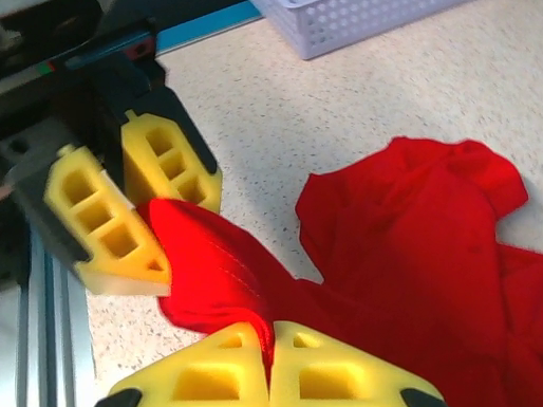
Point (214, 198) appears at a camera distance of 16.1 cm.
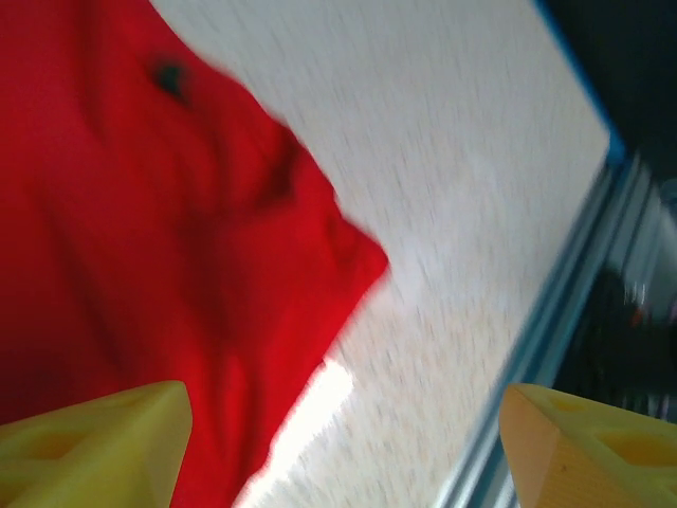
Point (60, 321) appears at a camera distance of 14.8 cm.
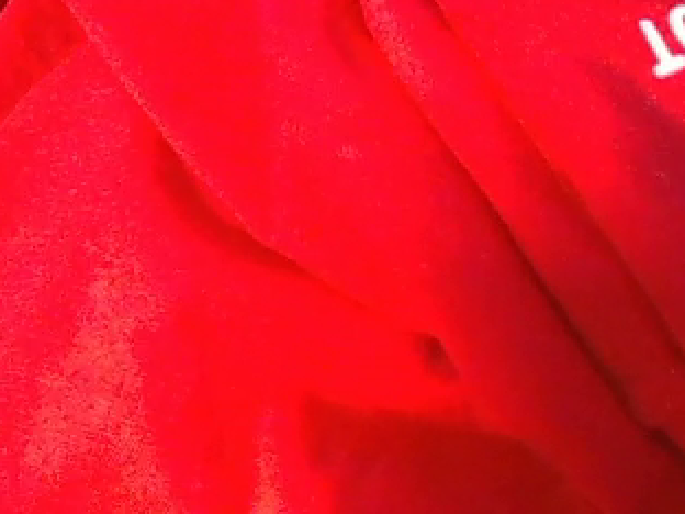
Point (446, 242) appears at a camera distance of 12.9 cm.
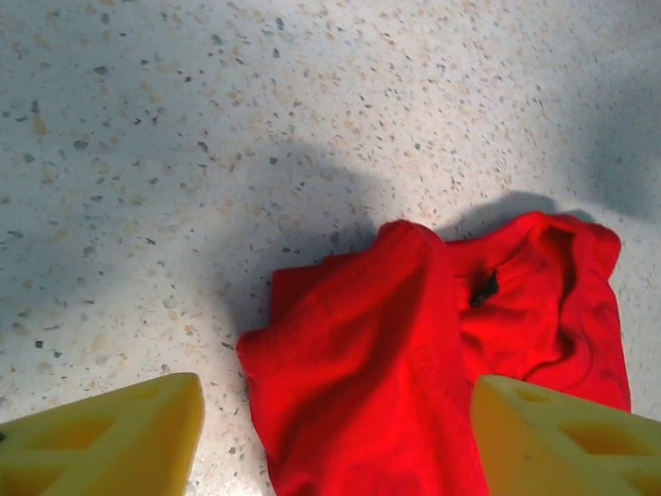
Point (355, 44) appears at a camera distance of 16.8 cm.
